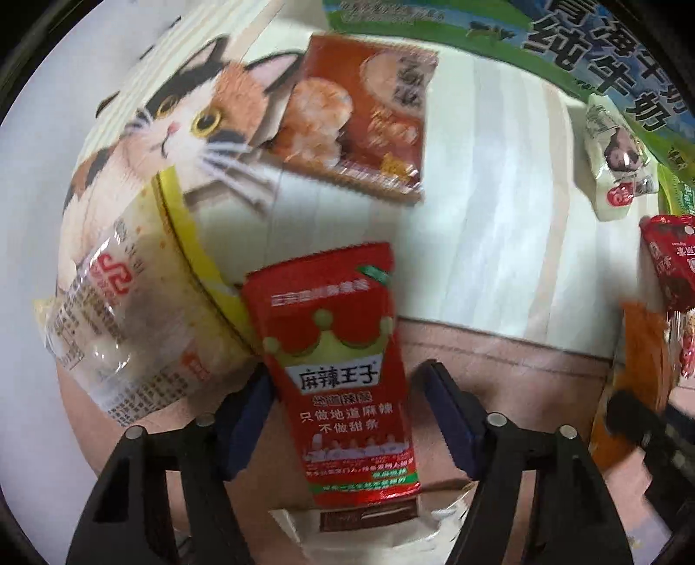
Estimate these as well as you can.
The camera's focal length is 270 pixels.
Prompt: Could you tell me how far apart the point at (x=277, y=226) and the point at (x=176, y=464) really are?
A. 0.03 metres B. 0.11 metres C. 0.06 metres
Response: B. 0.11 metres

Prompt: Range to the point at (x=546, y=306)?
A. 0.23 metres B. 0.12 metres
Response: B. 0.12 metres

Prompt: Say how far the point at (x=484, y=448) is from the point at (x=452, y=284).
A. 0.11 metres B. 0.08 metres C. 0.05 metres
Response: B. 0.08 metres

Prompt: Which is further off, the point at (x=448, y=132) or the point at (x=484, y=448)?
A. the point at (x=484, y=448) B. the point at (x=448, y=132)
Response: B. the point at (x=448, y=132)

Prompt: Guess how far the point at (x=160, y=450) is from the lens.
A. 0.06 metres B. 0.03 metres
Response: A. 0.06 metres

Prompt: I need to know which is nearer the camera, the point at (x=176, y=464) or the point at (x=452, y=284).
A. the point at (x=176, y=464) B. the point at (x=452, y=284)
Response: A. the point at (x=176, y=464)

